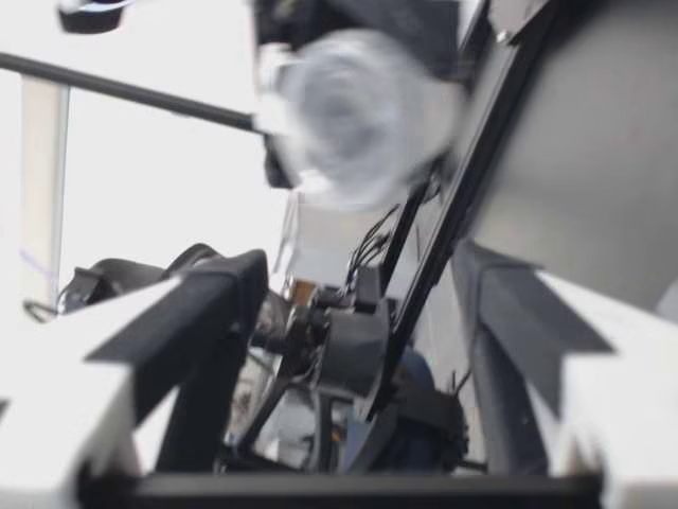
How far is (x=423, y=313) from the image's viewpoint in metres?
0.800

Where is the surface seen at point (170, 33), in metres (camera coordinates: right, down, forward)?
(-0.382, -0.532, 1.551)

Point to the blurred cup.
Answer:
(360, 111)

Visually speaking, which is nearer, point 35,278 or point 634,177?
point 634,177

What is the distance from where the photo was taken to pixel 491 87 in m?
0.711

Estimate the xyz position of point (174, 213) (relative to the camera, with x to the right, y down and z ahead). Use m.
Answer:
(-0.696, -0.219, 2.909)

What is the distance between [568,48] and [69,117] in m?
2.558

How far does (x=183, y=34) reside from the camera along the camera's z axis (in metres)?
1.565

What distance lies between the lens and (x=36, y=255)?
3014 millimetres

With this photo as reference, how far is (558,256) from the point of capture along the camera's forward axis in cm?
47.1

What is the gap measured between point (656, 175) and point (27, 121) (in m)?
2.793

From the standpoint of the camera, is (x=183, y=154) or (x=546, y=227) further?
(x=183, y=154)

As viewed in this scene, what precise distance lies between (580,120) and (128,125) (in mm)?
2507

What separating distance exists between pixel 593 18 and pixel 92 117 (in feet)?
8.359

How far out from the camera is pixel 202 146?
275.3cm

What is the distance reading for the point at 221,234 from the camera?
9.631ft

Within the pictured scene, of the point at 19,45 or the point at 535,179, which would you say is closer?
the point at 535,179

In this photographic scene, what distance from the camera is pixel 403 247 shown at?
0.896 metres
